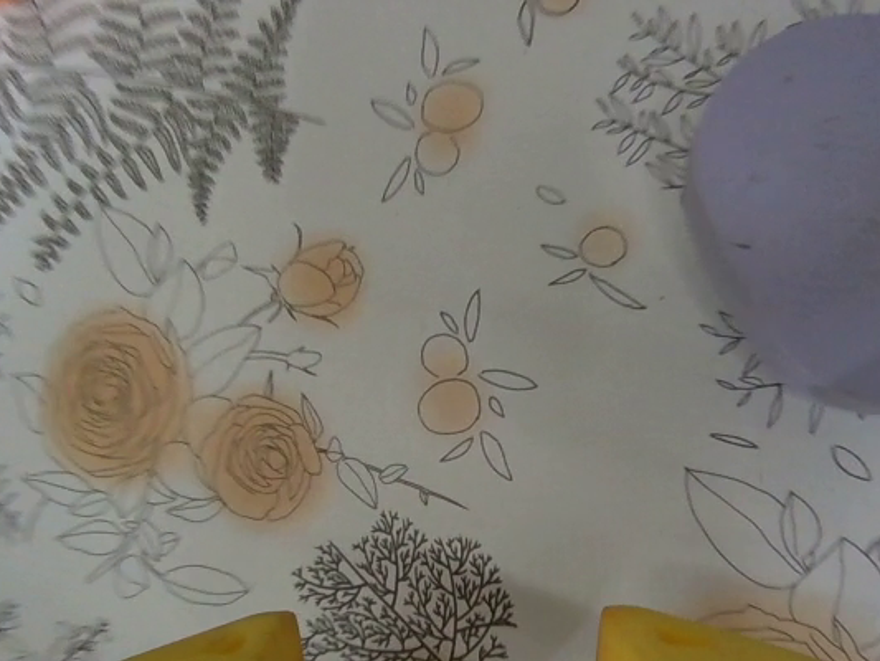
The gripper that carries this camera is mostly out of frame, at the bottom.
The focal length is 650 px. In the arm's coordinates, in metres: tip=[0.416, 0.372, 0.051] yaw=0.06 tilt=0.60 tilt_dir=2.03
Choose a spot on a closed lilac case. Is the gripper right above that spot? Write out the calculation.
Closed lilac case: pixel (842, 215)
Going straight down, the gripper lands at: (491, 599)
Offset right in the image ≈ 0.056 m
Offset up in the image ≈ 0.059 m
Image right, in the arm's axes = (cos(yaw), sin(yaw)) = (cos(0.06), sin(0.06)) = (0.998, 0.060)
Image up, in the arm's axes = (-sin(yaw), cos(yaw)) = (-0.060, 0.998)
Move = offset right * image right + offset up * image up = 0.056 * (0.998, 0.060) + 0.059 * (-0.060, 0.998) = (0.052, 0.062) m
Target = tip + move = (0.416, 0.372) + (0.052, 0.062) = (0.468, 0.434) m
Length of the move = sqrt(0.052^2 + 0.062^2) = 0.081 m
Lined up (within 0.02 m)? 0.081 >= 0.02, so no
